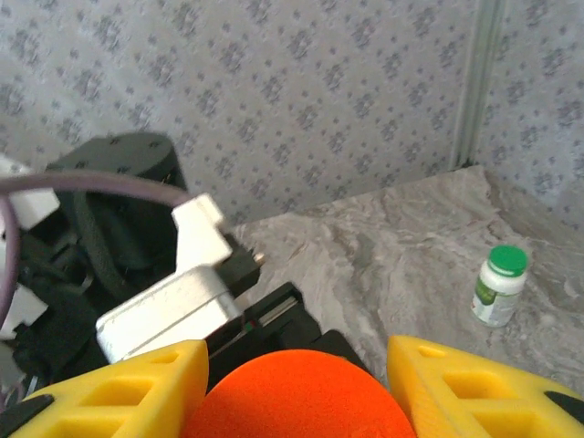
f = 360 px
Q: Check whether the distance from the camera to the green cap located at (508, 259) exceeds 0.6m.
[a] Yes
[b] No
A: b
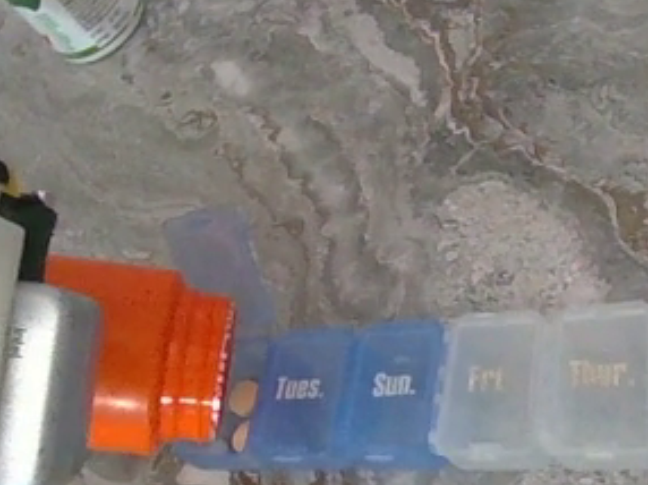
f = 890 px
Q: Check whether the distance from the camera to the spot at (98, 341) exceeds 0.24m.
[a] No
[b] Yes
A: a
